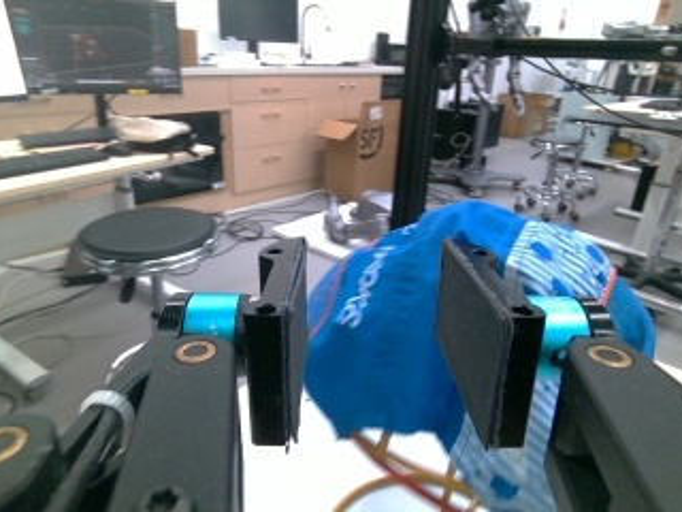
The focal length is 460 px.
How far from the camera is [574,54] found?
1034 millimetres

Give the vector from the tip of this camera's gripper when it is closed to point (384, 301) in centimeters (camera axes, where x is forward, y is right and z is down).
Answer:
(7.4, 1.1, 1.1)

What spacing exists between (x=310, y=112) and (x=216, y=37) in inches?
29.49

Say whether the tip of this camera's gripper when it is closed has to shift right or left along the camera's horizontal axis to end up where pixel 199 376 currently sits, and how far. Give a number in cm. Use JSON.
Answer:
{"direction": "left", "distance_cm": 2.6}

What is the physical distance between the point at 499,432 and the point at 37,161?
1.457m

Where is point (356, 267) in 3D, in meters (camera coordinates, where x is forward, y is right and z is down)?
(0.213, 0.007, 0.005)

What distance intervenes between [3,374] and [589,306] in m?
1.719

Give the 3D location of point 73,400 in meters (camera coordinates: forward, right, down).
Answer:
(1.310, -0.774, 0.417)

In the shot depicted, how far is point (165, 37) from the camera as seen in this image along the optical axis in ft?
5.428

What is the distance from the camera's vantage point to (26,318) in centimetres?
166.9

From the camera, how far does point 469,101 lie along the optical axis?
3753 mm

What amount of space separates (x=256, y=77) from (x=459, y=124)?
1742 mm

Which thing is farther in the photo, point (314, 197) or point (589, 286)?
point (314, 197)

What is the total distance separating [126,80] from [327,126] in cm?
157.4

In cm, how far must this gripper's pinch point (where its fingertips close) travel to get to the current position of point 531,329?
4.5

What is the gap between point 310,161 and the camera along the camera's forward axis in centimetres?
318.2

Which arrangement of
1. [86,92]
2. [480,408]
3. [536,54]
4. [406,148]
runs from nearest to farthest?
[480,408] → [536,54] → [406,148] → [86,92]

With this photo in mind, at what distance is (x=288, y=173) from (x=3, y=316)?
6.078ft

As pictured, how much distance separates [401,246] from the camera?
0.203 metres

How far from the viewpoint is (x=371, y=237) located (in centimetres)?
237.5

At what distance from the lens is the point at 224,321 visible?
8.0cm

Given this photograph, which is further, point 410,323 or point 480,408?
point 410,323

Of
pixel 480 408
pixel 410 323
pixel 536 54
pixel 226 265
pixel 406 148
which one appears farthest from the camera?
pixel 226 265

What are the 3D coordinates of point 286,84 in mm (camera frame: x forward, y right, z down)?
(2872, -340, -1070)

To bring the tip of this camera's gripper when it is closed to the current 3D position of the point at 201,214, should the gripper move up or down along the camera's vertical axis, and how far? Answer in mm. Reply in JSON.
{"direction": "up", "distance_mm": 113}

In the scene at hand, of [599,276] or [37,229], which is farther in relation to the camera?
[37,229]

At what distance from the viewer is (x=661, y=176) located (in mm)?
2290
